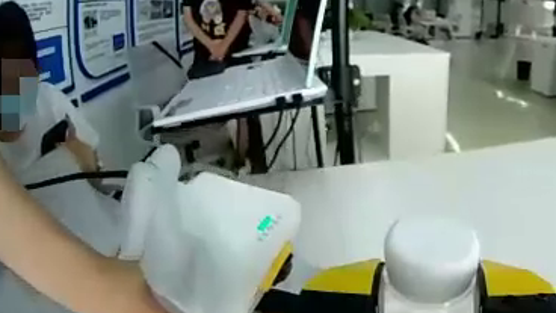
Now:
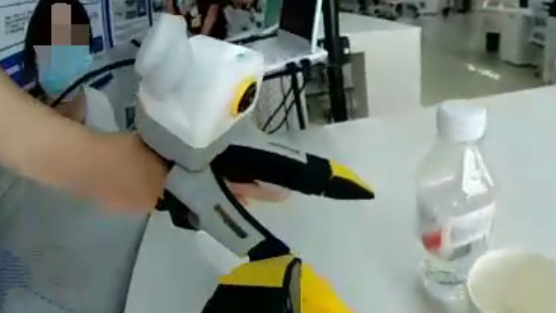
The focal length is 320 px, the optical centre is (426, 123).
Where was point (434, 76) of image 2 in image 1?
[462, 100]
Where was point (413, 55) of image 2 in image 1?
[440, 81]
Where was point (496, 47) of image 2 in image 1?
[527, 76]
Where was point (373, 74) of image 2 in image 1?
[398, 98]
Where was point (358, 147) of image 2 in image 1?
[360, 204]
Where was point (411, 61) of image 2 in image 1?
[438, 87]
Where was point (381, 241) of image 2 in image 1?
out of view
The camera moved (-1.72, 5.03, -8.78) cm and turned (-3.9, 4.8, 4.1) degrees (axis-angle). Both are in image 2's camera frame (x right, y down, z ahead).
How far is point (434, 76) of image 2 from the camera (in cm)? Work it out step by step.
Same point in image 1: (462, 100)
Lens distortion: small
Corrected for the turn = (462, 100) rotated by (3.9, -4.8, -4.1) degrees = (433, 77)
Parallax in x = 433 - 434 = -1 px, too small to triangulate
Estimated depth ≈ 357.8 cm
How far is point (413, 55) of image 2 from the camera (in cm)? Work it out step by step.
Same point in image 1: (440, 81)
Lens distortion: small
Corrected for the turn = (440, 81) rotated by (3.9, -4.8, -4.1) degrees = (409, 59)
Parallax in x = 409 - 413 = -4 px, too small to triangulate
Estimated depth ≈ 208.1 cm
